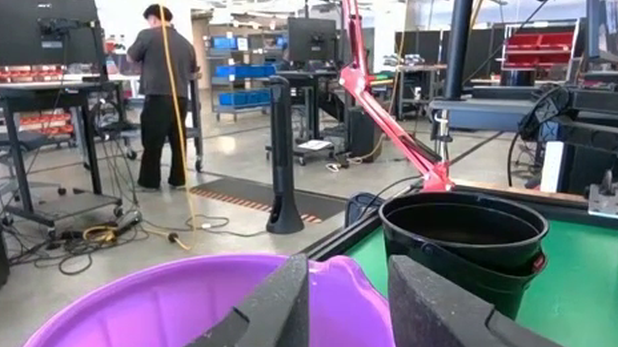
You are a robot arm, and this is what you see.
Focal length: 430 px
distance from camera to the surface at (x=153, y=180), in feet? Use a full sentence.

Judging by eye, the surface at (x=153, y=180) is 12.8 feet from the camera.

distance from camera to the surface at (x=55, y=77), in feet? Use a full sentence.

Judging by eye, the surface at (x=55, y=77) is 9.7 feet from the camera.

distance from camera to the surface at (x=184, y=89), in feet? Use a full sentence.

Judging by eye, the surface at (x=184, y=89) is 11.9 feet from the camera.

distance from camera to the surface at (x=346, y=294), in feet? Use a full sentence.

Judging by eye, the surface at (x=346, y=294) is 0.8 feet from the camera.

